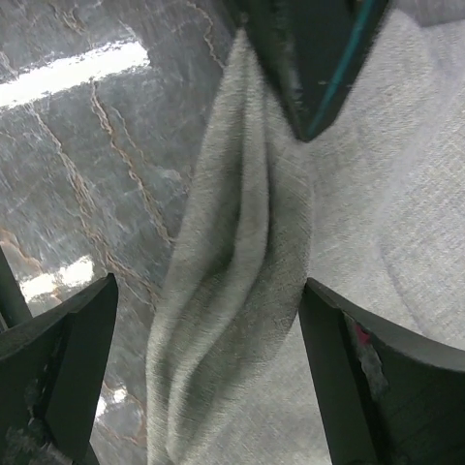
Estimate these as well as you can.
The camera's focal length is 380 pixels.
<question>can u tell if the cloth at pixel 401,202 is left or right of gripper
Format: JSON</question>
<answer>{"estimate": "right"}</answer>
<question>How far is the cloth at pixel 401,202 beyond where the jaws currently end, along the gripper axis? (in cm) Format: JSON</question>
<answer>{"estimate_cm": 5.8}</answer>
